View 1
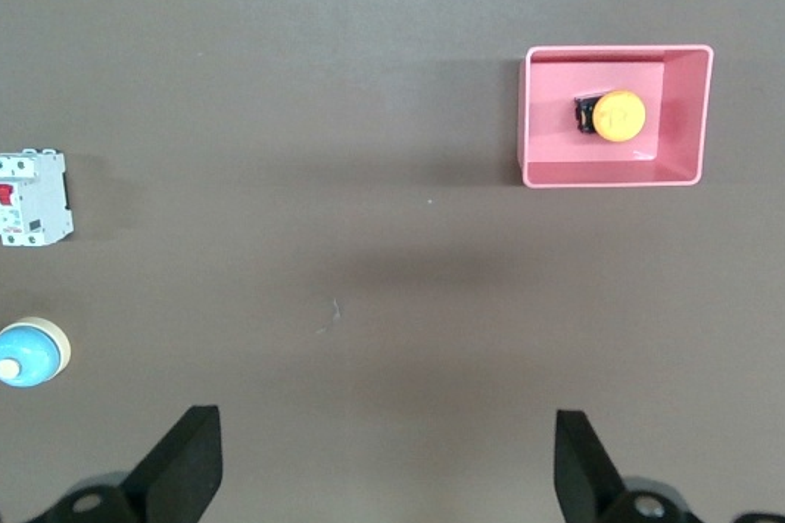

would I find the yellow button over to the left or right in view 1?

Right.

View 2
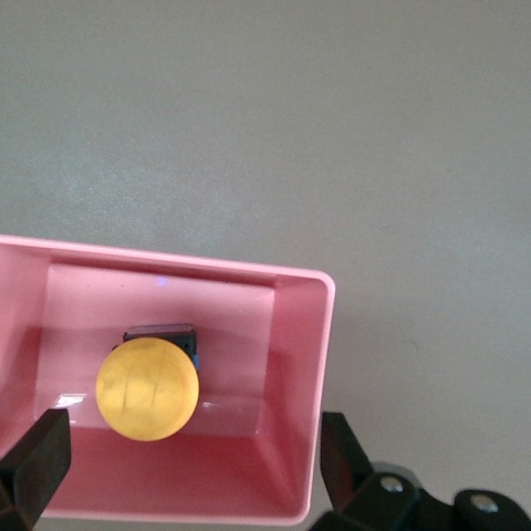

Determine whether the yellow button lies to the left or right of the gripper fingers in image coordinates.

Left.

